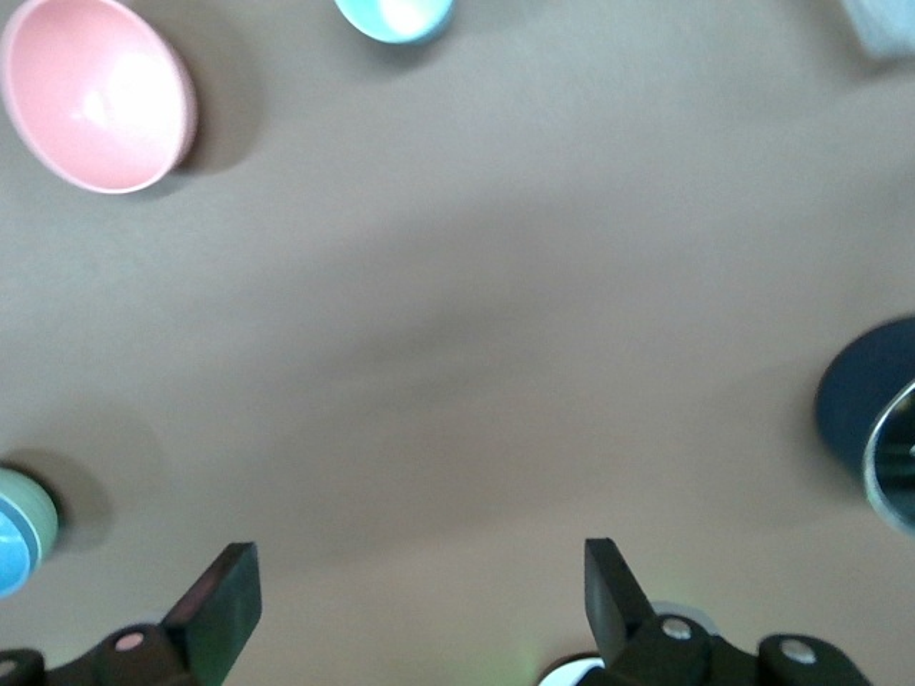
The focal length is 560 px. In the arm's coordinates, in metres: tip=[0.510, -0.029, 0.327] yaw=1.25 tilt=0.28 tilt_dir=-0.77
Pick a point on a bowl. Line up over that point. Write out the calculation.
Bowl: at (402, 22)
Spot straight below the gripper: (490, 278)
Offset right in the picture ~ -0.063 m
Offset up in the picture ~ 0.190 m
Picture right, in the arm's axes = (cos(yaw), sin(yaw)) = (cos(1.25), sin(1.25)) = (0.315, 0.949)
Picture up, in the arm's axes = (-sin(yaw), cos(yaw)) = (-0.949, 0.315)
Move = offset right * picture right + offset up * picture up = -0.063 * (0.315, 0.949) + 0.190 * (-0.949, 0.315) = (-0.200, 0.000) m
Target = tip + move = (0.510, -0.029) + (-0.200, 0.000) = (0.310, -0.029) m
Distance to move = sqrt((-0.200)**2 + 0.000**2) = 0.200 m
Lined up to begin with (within 0.02 m)? 0.200 >= 0.02, so no
